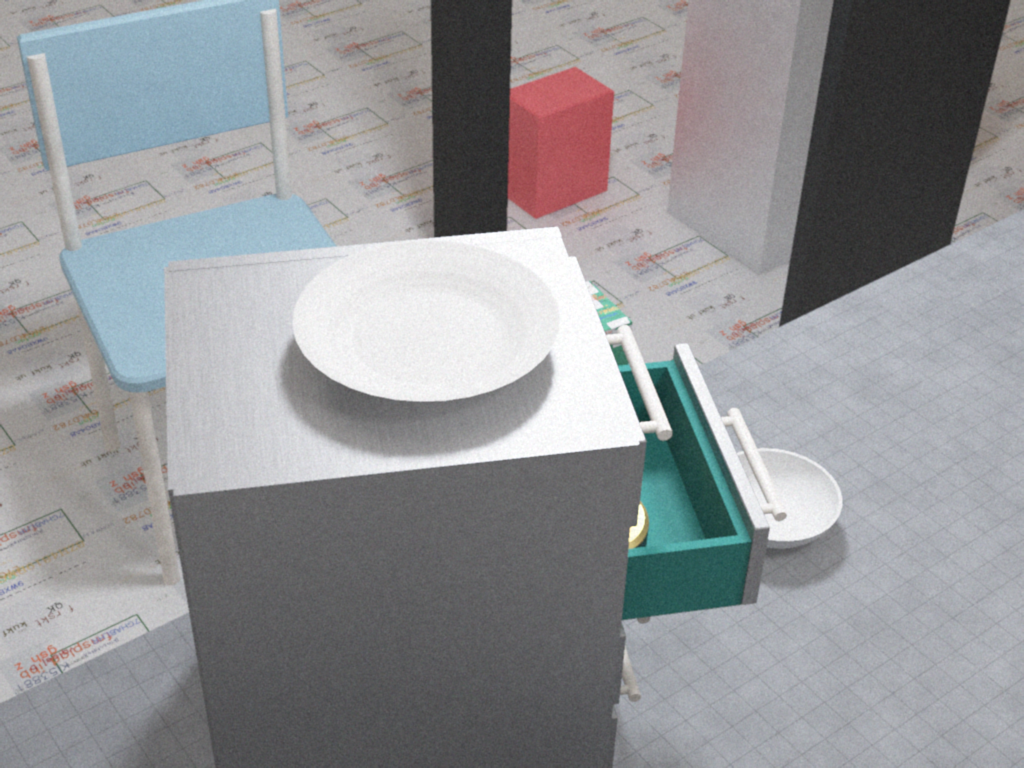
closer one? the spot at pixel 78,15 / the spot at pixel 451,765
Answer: the spot at pixel 451,765
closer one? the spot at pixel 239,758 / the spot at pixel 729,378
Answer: the spot at pixel 239,758
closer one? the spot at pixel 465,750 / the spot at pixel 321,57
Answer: the spot at pixel 465,750
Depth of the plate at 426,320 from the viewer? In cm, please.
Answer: 110.5 cm
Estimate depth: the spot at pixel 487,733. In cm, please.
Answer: 117.9 cm
